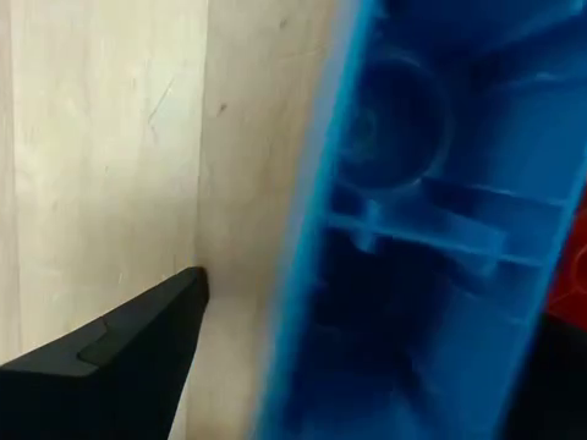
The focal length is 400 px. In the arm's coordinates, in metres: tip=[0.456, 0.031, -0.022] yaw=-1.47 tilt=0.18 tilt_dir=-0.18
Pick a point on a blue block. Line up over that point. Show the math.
Blue block: at (472, 83)
Spot straight below the gripper: (315, 293)
Error right in the image ≈ 0.028 m
Error up in the image ≈ 0.052 m
Image right, in the arm's axes = (cos(yaw), sin(yaw)) = (cos(-1.47), sin(-1.47)) = (0.101, -0.995)
Image up, in the arm's axes = (-sin(yaw), cos(yaw)) = (0.995, 0.101)
Move = error right × image right + error up × image up = 0.028 × (0.101, -0.995) + 0.052 × (0.995, 0.101) = (0.055, -0.023) m
Target = tip + move = (0.456, 0.031) + (0.055, -0.023) = (0.511, 0.008) m
Length of the move = √(0.055² + (-0.023)²) = 0.060 m
Lined up before moving (within 0.02 m)? 0.060 ≥ 0.02, so no
